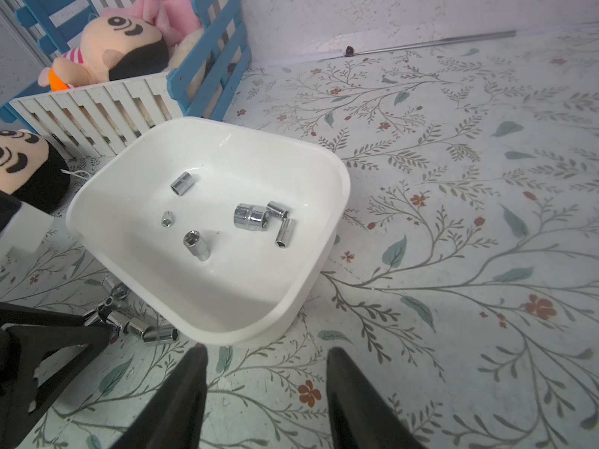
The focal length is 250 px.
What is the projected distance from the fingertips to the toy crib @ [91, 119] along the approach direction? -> 32.6 cm
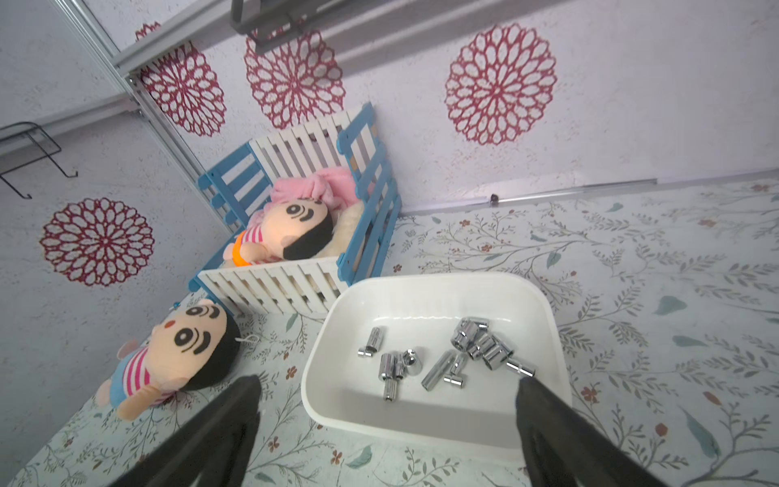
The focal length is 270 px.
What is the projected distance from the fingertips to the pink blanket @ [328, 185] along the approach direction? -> 42.7 cm
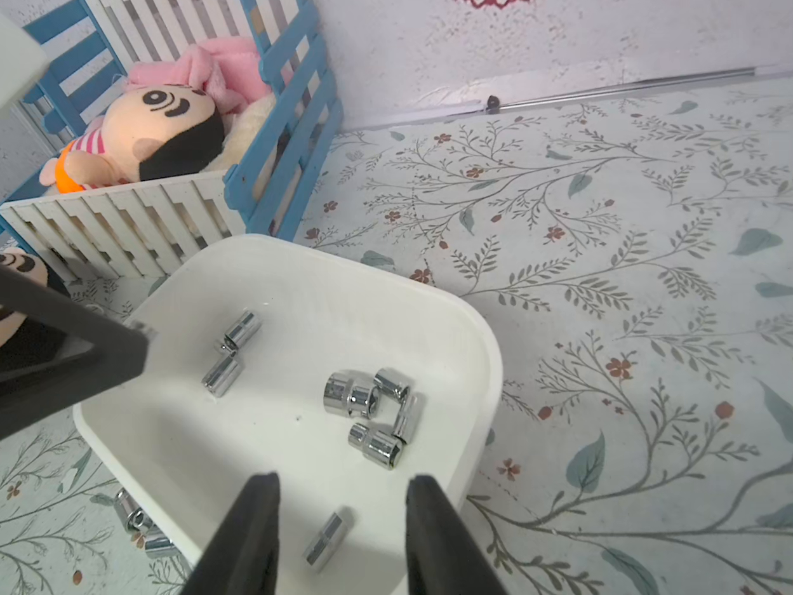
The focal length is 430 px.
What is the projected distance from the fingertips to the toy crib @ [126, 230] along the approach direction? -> 31.7 cm
